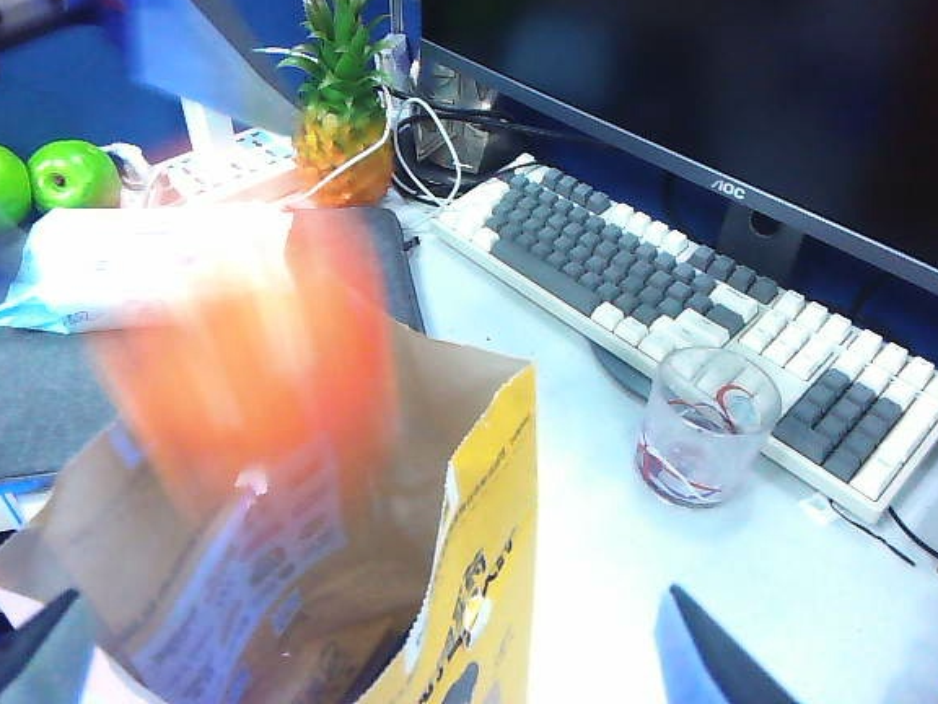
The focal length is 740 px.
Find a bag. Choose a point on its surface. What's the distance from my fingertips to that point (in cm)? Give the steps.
Where the fingertips would meet: pixel (374, 599), depth ≈ 9.6 cm
Bag: pixel (280, 594), depth ≈ 34.9 cm
Forward = object depth − fingertip depth = 34.9 − 9.6 = 25.3 cm
Right of the fingertips ≈ -6.8 cm
Down from the fingertips ≈ 9.6 cm
Distance = √(forward² + right² + down²) = √(25.3² + (-6.8)² + 9.6²) = 27.9 cm
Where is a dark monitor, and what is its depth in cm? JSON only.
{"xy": [769, 61], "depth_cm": 44.6}
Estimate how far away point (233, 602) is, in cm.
30.4
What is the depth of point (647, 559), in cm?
49.6
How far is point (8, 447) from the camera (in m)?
0.526
